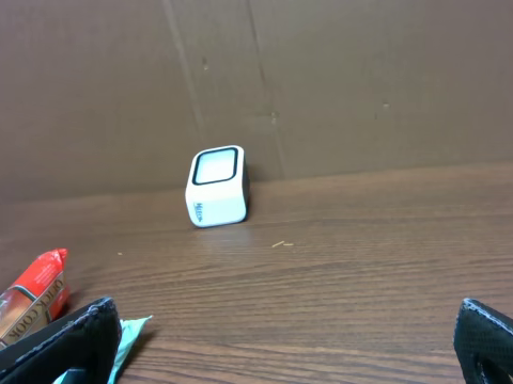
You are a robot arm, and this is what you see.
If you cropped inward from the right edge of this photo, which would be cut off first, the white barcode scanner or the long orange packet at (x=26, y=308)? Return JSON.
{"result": "the white barcode scanner"}
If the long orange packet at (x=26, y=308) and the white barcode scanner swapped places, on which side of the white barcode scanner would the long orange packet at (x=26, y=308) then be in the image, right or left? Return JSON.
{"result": "right"}
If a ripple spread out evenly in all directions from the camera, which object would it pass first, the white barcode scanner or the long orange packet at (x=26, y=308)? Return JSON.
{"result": "the long orange packet"}
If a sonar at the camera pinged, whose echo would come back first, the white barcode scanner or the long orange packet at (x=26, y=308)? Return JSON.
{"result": "the long orange packet"}
